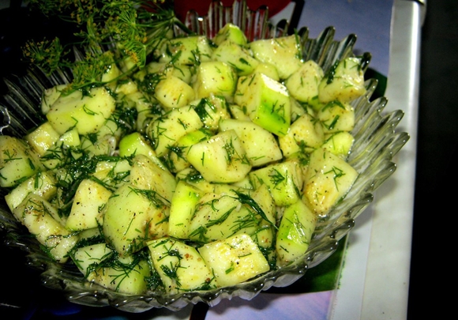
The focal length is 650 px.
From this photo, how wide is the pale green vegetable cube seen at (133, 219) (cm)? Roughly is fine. 3 cm
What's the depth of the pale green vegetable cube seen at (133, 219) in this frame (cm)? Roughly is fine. 30 cm
